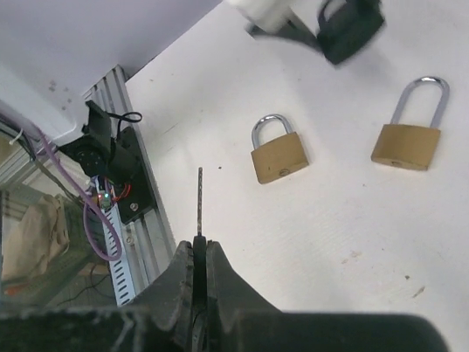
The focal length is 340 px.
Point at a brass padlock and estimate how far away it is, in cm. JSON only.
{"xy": [406, 147], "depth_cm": 36.3}
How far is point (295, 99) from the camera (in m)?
0.482
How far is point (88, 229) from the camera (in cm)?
60.0
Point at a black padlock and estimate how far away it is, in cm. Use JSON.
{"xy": [357, 20], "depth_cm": 30.2}
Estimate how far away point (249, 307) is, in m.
0.078
